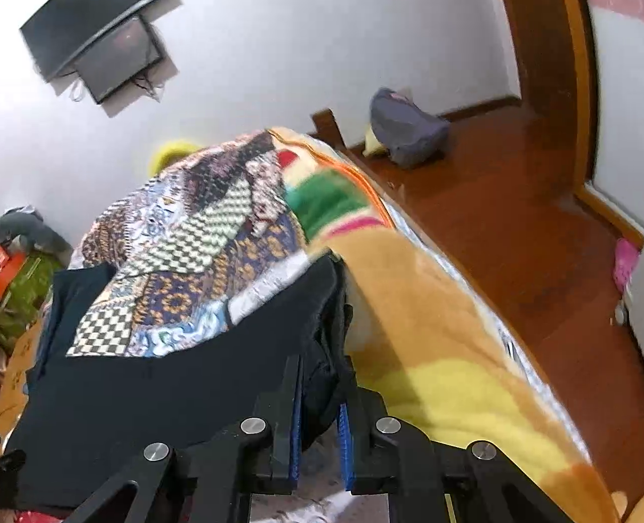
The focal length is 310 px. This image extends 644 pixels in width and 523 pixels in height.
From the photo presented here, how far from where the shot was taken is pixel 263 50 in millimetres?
1234

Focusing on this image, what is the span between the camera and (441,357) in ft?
0.64

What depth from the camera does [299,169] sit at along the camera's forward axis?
0.49 meters

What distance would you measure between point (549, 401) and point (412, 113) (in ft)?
4.82

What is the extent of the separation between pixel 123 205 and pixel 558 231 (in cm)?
149.5

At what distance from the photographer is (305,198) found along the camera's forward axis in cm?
42.6

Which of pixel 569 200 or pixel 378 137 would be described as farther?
pixel 378 137

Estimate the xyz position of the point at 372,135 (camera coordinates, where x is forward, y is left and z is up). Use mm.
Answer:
(1625, -279, 706)

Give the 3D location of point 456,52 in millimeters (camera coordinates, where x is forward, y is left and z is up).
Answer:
(1430, -798, 1268)

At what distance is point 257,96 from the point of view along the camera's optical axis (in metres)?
1.38

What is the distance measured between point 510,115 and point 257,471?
7.342 feet

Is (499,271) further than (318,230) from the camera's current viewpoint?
Yes

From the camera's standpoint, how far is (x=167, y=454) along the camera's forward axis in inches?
2.39

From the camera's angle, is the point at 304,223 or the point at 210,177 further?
the point at 210,177

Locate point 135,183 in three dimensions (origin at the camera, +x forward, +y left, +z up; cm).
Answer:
(142.3, 99.1, 43.8)

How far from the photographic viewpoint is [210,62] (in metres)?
1.20

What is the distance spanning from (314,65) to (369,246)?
56.49 inches

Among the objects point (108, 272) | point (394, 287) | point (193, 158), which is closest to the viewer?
point (394, 287)

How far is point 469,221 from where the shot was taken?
1130 mm

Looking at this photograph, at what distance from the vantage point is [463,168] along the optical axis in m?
1.36

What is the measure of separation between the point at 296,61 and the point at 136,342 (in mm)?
1462

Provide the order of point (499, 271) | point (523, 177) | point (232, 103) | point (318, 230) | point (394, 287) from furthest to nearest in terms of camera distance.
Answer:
1. point (232, 103)
2. point (523, 177)
3. point (499, 271)
4. point (318, 230)
5. point (394, 287)

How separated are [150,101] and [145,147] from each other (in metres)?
0.24
